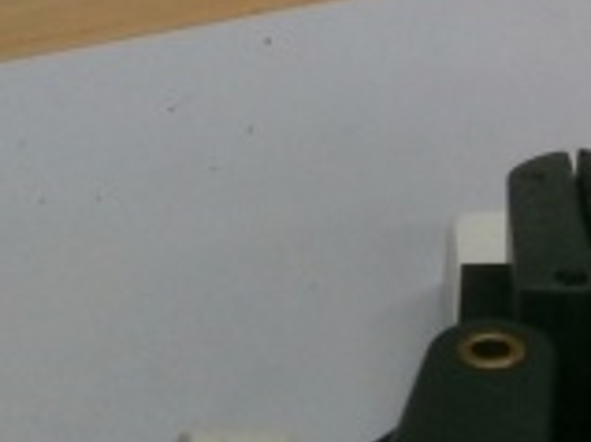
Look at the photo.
Point x=343, y=165: less than 400 mm from camera?
yes
Give me the depth of point x=403, y=321.
175 mm
Please report the distance between the lens and point x=392, y=377.
167 mm
how far between point x=392, y=377 and point x=362, y=414
10 mm
For point x=362, y=414 and point x=544, y=313, how much farther from the camera is the first?
88 mm
Please estimate how far point x=343, y=165 lies from point x=384, y=35.
50 mm
